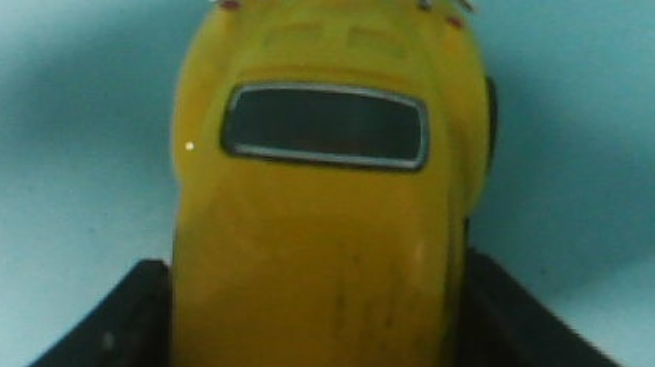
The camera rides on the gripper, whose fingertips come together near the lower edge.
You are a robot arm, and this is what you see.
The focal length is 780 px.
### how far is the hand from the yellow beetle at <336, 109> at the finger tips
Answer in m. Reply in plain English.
Measured from the fingertips, the yellow beetle at <336, 109> is 0.040 m away.

